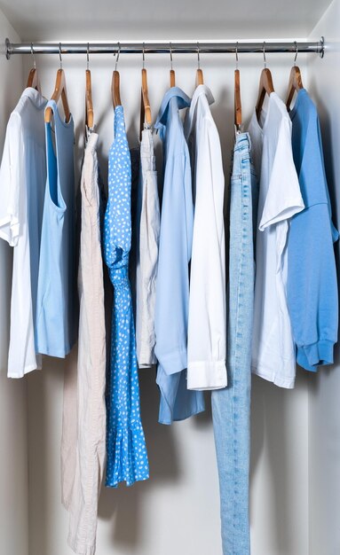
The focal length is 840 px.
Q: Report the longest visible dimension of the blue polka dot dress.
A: Approximately 2.9 ft
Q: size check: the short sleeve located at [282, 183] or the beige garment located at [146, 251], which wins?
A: The beige garment
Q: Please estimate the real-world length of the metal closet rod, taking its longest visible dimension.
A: Approximately 2.6 ft
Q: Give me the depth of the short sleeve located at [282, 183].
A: Approximately 6.1 ft
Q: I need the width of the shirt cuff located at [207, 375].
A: Approximately 0.3 ft
